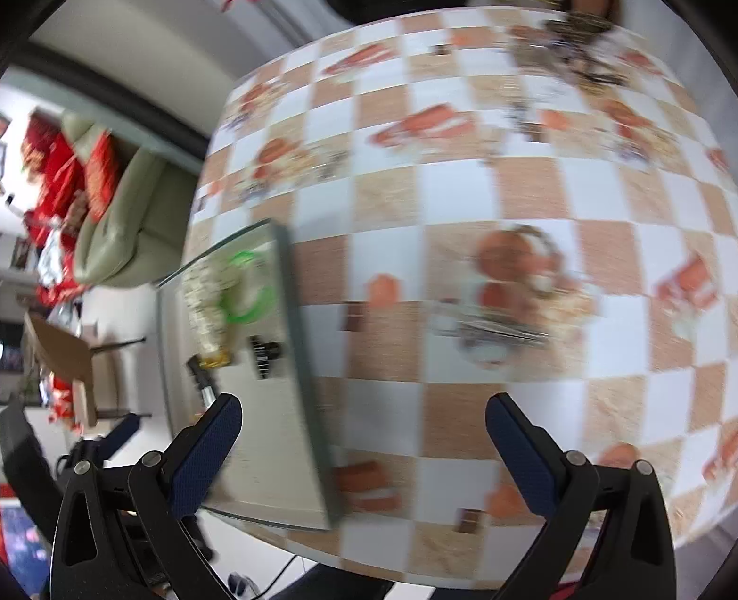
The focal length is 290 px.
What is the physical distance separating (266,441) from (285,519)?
84 mm

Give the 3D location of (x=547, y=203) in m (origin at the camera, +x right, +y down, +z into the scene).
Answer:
(0.150, -0.083, 0.201)

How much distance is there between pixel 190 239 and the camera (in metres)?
0.355

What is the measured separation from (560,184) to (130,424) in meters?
0.426

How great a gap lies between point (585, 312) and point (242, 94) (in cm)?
57.8

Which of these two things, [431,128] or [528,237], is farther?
[431,128]

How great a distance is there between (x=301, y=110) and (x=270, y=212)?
15.8cm

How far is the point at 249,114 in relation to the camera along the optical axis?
0.362m

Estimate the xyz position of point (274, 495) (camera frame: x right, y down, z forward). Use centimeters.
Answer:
(-9.8, 20.3, 24.1)

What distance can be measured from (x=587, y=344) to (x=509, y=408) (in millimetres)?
144

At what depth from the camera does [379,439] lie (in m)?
0.221

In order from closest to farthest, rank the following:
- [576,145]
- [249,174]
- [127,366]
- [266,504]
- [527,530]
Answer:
[527,530], [576,145], [266,504], [249,174], [127,366]

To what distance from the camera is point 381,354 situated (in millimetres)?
233

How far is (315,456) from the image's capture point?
0.682 feet

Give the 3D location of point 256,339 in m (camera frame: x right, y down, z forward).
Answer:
(-0.109, 0.037, 0.265)

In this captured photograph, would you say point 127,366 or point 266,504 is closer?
point 266,504

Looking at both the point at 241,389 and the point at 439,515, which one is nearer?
the point at 439,515

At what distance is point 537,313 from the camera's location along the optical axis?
0.194 m

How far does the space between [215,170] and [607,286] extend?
0.499 meters

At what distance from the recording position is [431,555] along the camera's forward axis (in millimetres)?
179

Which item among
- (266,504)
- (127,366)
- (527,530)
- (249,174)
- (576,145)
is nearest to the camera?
(527,530)

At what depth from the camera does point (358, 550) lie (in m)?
0.201

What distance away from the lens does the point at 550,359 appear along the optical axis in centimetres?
18.4
